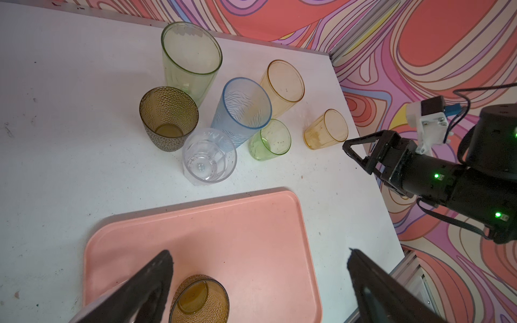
Q: If the camera panned right, would the amber tumbler at (169, 115)'s distance from the centre of the view grow?
A: yes
Q: Suppose the amber tumbler at (169, 115) is slid to the right in the camera's view while the gripper stays still. Relative to the gripper, is the amber tumbler at (169, 115) moving away from it or toward it?
A: toward it
